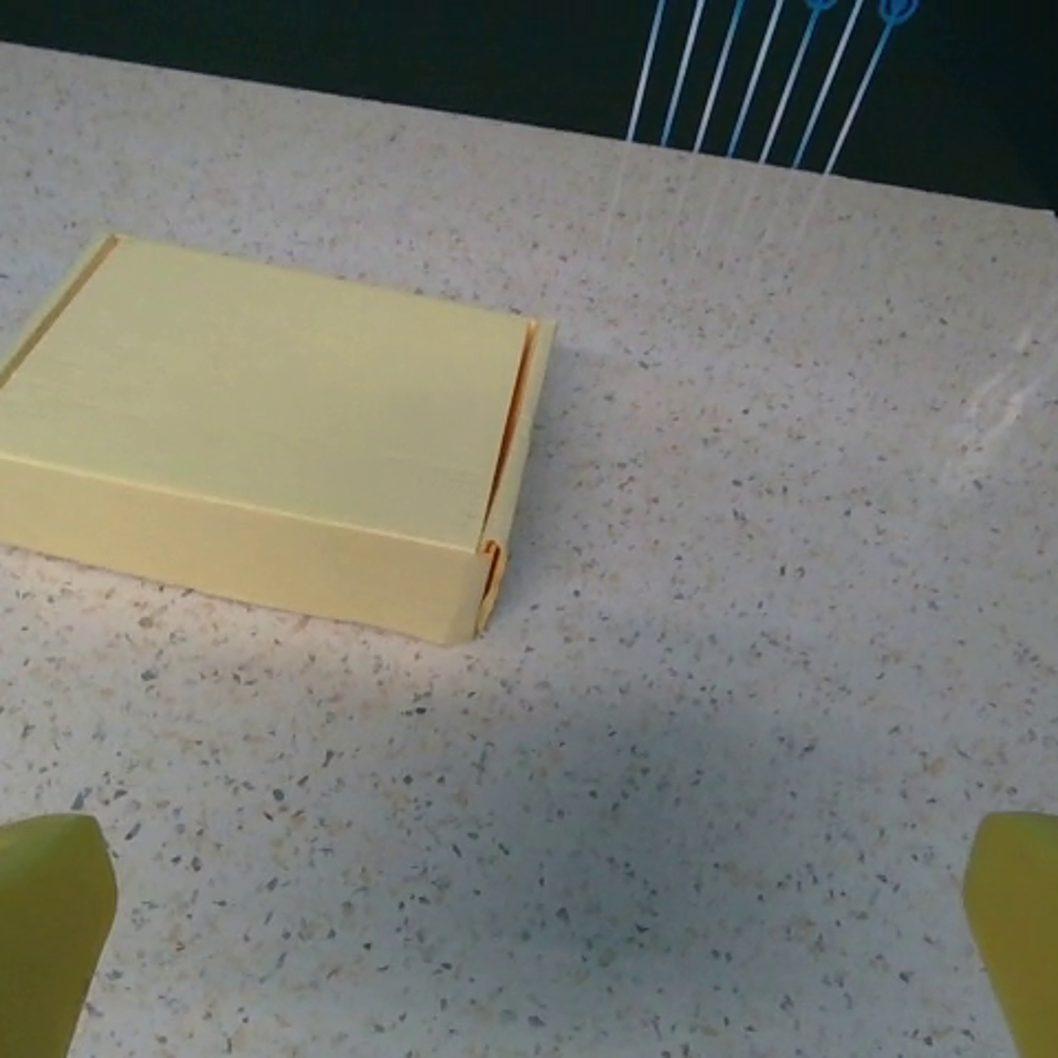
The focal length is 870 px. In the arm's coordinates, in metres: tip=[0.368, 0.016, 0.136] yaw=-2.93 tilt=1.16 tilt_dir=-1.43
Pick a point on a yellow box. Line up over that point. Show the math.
Yellow box: pixel (245, 430)
Going straight down, the gripper lands: below the picture
Gap right in the picture ≈ -0.068 m
Gap up in the picture ≈ 0.142 m
Picture right, in the arm's axes = (cos(yaw), sin(yaw)) = (cos(-2.93), sin(-2.93)) = (-0.978, -0.210)
Picture up, in the arm's axes = (-sin(yaw), cos(yaw)) = (0.210, -0.978)
Move = gap right × picture right + gap up × picture up = -0.068 × (-0.978, -0.210) + 0.142 × (0.210, -0.978) = (0.096, -0.125) m
Goal = tip + move = (0.368, 0.016) + (0.096, -0.125) = (0.464, -0.109) m
Length of the move = √(0.096² + (-0.125)²) = 0.158 m
Lined up before moving (within 0.02 m)? 0.158 ≥ 0.02, so no
